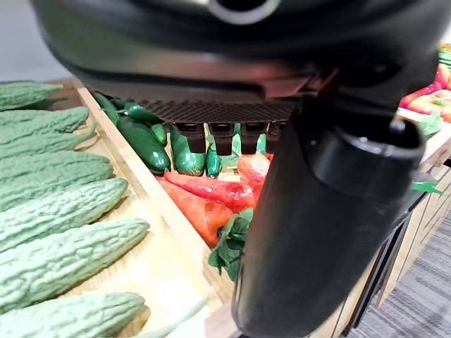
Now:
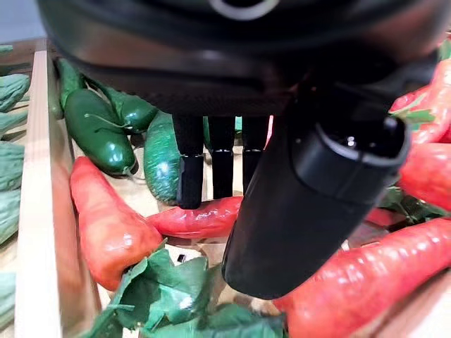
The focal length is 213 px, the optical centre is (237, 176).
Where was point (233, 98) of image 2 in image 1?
on the gripper
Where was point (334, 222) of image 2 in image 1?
on the gripper
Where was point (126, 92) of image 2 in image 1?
on the gripper
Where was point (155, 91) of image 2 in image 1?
on the gripper
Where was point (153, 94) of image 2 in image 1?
on the gripper
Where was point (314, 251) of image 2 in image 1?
on the gripper
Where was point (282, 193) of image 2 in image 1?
on the gripper
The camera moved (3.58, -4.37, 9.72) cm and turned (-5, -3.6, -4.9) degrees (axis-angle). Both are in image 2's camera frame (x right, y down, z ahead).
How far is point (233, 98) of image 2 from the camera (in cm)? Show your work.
Match in image 1: it moves with the camera, so can't triangulate
Estimated depth ~ 6.2 cm
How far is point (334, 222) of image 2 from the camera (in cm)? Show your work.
Match in image 1: it moves with the camera, so can't triangulate
Estimated depth ~ 6.2 cm
